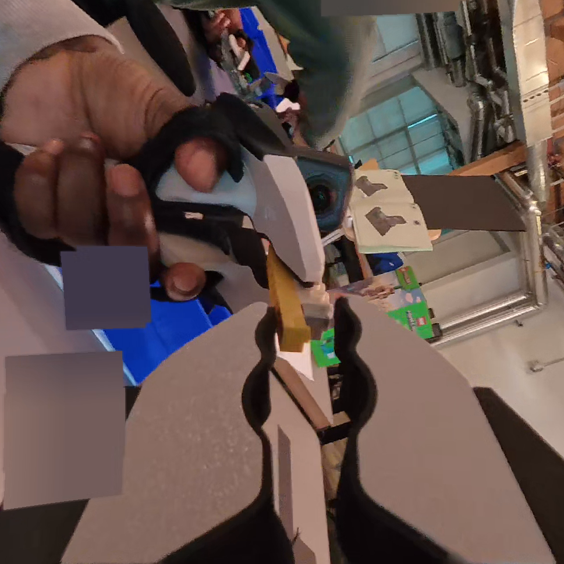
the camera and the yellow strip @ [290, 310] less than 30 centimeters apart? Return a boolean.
True
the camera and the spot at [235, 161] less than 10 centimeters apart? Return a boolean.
False
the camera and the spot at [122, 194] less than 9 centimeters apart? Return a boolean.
False
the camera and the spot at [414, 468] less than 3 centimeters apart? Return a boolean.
False
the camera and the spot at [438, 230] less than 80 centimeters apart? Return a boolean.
False
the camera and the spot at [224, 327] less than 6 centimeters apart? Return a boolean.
False
